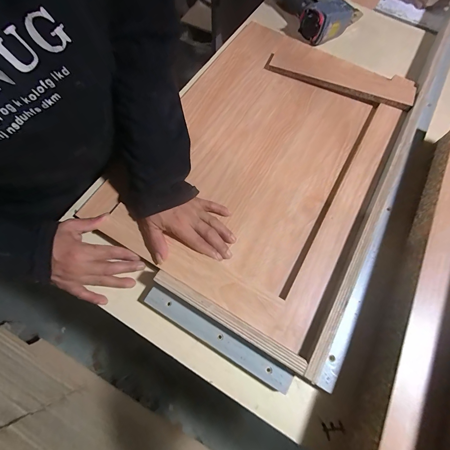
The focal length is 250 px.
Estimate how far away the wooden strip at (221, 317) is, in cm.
33.1
